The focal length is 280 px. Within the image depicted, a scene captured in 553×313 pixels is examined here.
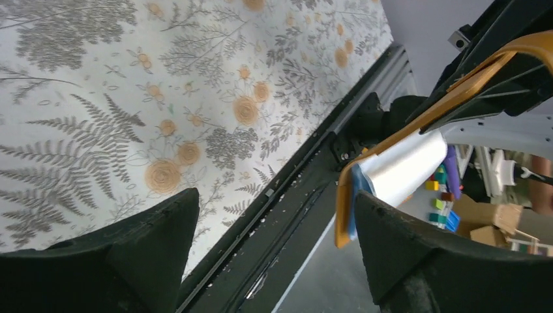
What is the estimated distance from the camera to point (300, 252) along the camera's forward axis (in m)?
0.472

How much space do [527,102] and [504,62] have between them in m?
0.075

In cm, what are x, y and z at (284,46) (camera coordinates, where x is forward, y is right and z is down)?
(45.3, 1.1, -18.3)

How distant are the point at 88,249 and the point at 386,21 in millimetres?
771

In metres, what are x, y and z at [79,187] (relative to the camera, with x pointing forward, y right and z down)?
(0.272, -0.194, 0.027)

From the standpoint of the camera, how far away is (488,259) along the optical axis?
2.17 inches

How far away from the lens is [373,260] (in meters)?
0.116

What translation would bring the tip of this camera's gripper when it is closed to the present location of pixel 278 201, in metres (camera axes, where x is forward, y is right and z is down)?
(0.293, 0.003, 0.048)

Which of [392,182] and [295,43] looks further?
[295,43]

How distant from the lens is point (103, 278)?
0.069 m

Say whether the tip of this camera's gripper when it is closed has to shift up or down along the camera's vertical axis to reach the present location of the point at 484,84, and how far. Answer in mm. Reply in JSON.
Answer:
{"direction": "up", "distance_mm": 63}

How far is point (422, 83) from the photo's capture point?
0.769 m

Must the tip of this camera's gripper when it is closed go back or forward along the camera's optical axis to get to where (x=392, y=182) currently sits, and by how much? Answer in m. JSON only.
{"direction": "forward", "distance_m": 0.036}

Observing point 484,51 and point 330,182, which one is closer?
point 484,51

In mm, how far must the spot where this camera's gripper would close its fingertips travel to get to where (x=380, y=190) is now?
74

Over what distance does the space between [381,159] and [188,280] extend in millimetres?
284

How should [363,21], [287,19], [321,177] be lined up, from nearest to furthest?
[287,19] → [321,177] → [363,21]

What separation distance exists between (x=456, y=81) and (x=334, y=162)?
1.220ft

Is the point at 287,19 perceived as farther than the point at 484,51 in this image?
Yes

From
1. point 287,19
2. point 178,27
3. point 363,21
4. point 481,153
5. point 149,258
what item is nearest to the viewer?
point 149,258

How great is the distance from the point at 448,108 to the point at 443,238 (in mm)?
110

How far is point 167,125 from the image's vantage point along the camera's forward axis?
329 millimetres

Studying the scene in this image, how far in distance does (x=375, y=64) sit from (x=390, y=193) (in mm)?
541

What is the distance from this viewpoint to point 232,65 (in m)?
0.388

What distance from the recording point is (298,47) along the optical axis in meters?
0.474

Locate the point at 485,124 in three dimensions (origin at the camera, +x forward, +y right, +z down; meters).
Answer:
(0.431, 0.323, -0.054)

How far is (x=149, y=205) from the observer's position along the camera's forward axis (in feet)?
1.032
